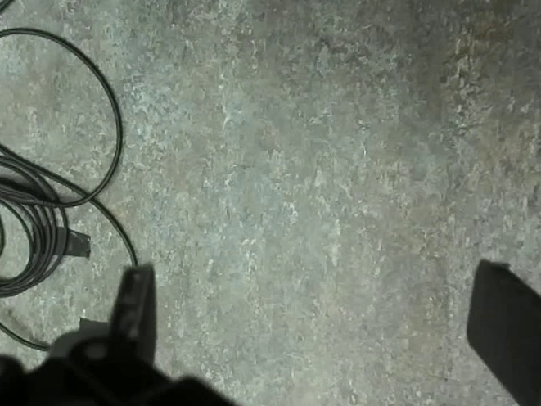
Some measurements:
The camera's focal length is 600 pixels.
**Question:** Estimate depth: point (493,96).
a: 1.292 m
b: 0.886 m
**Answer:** b: 0.886 m

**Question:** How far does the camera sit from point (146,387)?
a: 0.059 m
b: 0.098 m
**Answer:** b: 0.098 m

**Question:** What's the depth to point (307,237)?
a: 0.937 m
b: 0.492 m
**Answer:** a: 0.937 m

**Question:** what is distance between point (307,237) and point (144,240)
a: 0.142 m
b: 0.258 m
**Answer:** b: 0.258 m

